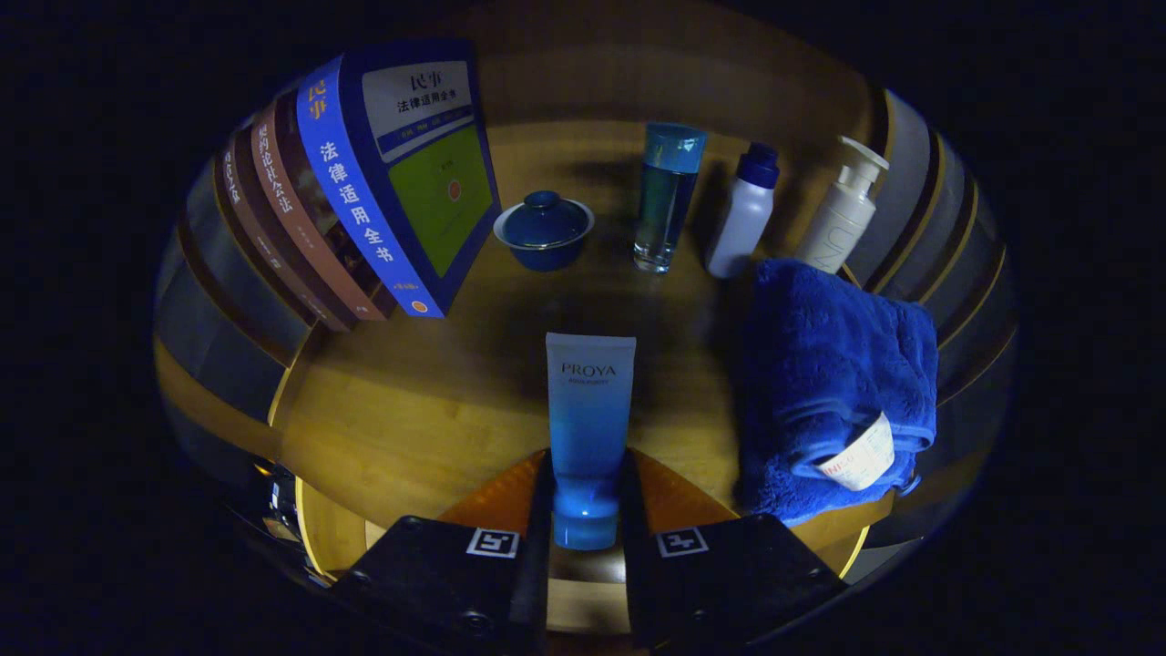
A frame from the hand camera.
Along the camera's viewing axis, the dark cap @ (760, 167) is 13.9 cm out.
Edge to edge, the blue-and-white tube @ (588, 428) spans 3.0 cm.
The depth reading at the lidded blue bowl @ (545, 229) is 18.8 cm.
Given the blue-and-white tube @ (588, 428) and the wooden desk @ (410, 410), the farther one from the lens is the wooden desk.
